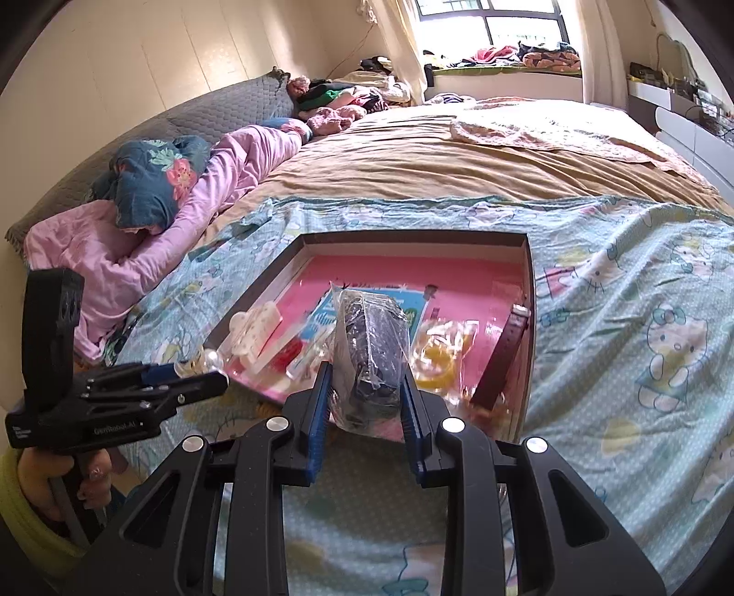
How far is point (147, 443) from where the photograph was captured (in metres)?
0.24

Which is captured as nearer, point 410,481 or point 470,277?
point 410,481

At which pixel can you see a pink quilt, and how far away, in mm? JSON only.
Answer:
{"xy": [152, 243], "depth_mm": 541}

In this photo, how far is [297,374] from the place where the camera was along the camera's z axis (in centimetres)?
22.4

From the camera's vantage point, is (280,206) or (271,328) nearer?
(271,328)

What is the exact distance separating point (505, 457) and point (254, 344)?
261 mm

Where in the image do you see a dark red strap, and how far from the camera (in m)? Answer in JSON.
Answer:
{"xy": [503, 358], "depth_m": 0.164}

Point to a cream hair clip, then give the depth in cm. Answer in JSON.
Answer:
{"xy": [255, 333], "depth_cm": 27.9}

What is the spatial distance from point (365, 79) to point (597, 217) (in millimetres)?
2321

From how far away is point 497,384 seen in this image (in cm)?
15.7

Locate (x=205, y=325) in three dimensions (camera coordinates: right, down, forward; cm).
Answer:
(-23.8, 3.6, 37.3)

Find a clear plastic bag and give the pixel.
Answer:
[372, 335]

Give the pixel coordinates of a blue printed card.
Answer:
(330, 307)

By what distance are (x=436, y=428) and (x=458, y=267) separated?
249 mm

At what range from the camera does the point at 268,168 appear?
0.98 metres

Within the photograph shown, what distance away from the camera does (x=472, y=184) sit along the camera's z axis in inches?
17.58

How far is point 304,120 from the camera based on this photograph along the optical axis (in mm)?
1744

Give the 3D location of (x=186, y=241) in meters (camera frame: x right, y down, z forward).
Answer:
(-0.468, -0.160, 0.625)

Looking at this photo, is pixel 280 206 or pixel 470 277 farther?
pixel 280 206

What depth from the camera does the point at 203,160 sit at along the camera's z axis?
0.67 metres

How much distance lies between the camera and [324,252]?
0.39 meters

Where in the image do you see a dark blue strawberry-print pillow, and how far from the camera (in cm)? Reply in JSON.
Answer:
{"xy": [147, 184], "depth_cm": 46.0}

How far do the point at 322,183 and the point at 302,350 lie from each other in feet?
1.80
